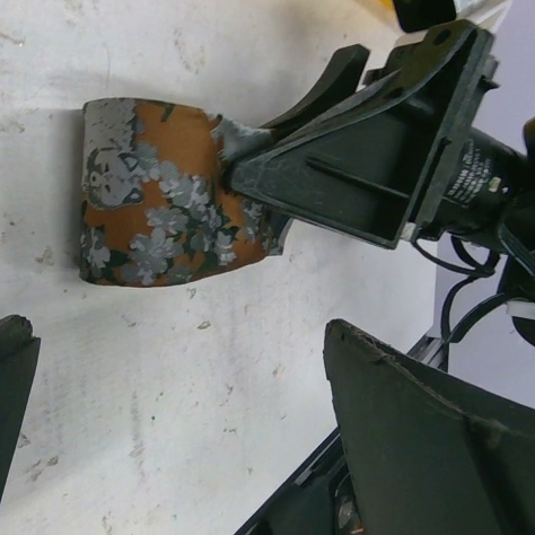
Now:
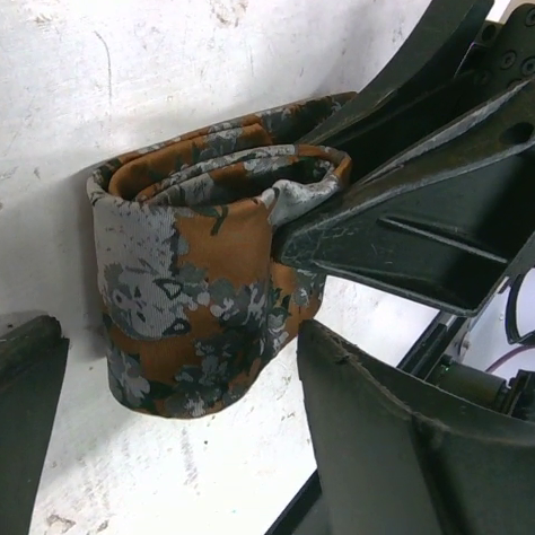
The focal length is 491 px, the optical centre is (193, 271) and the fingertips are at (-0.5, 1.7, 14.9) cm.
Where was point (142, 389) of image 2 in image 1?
[104, 259]
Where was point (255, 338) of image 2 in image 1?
[198, 228]
